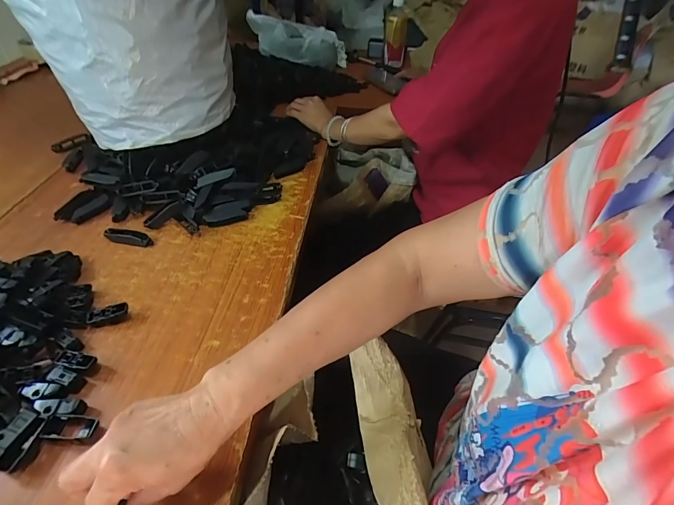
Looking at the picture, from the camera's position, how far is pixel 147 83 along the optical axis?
55.2 centimetres

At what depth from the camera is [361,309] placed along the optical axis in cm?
33.5

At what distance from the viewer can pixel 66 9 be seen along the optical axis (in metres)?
0.494

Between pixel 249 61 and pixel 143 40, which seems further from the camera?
pixel 249 61

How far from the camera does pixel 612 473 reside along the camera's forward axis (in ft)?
0.593

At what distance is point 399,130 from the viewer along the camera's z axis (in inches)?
25.88

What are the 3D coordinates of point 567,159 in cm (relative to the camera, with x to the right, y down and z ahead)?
(15.1, -6.1, 23.8)

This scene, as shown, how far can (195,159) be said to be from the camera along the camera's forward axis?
644mm

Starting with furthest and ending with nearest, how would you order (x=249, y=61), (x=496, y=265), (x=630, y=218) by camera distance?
1. (x=249, y=61)
2. (x=496, y=265)
3. (x=630, y=218)

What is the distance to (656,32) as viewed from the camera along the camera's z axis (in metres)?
1.704

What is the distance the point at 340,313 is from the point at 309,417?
0.580ft

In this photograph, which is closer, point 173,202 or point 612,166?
point 612,166

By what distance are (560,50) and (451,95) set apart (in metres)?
0.151

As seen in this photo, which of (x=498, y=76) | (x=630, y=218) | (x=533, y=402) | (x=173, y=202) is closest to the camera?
(x=630, y=218)

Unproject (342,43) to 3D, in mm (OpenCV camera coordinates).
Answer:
(19, -721, 1259)

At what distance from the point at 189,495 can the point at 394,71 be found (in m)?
1.202

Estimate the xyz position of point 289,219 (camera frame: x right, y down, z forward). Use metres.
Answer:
(-0.081, -0.057, 0.626)

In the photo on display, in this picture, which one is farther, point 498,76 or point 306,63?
point 306,63

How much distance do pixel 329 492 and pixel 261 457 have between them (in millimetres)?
95

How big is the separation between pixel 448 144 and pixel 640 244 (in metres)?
0.465

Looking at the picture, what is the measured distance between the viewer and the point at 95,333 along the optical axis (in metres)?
0.458

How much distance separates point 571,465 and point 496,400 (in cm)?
6.1

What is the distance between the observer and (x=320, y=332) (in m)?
0.327
